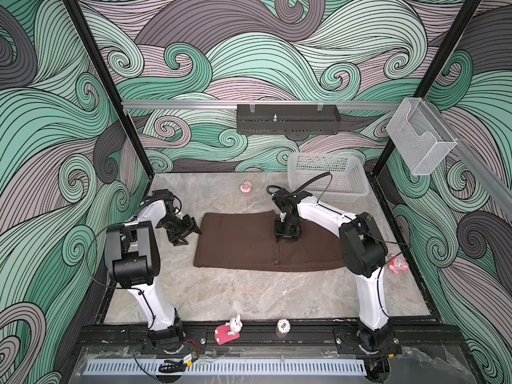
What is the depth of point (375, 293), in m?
0.594
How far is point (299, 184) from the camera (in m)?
1.196
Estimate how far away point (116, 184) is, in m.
0.985
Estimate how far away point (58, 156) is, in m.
0.689
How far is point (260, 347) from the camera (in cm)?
73.9
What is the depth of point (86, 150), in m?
0.807
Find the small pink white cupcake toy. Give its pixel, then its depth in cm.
(246, 187), 114.7 cm
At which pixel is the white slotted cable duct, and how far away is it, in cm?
(296, 366), 70.9 cm
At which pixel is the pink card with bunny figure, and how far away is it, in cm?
(229, 331), 72.1 cm
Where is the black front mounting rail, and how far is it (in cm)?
(420, 336), 76.7 cm
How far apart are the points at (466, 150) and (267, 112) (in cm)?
68.6
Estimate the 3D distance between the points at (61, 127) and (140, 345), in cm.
70.9
